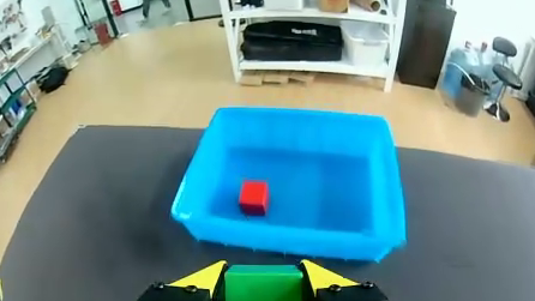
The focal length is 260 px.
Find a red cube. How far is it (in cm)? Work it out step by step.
Position in the image: (254, 194)
Endpoints: (253, 181), (253, 215)
Apparent size = 215 − 181 = 34 px
Physical size ≈ 3.9 cm
Depth = focal length × physical size ÷ apparent size = 260 × 3.9 ÷ 34 = 29.8 cm
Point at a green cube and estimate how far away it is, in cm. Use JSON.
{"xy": [263, 295], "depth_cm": 9.3}
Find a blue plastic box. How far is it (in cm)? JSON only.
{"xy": [326, 164], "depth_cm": 34.6}
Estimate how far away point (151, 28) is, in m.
3.104
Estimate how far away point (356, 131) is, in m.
0.312
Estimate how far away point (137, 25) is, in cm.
306.0
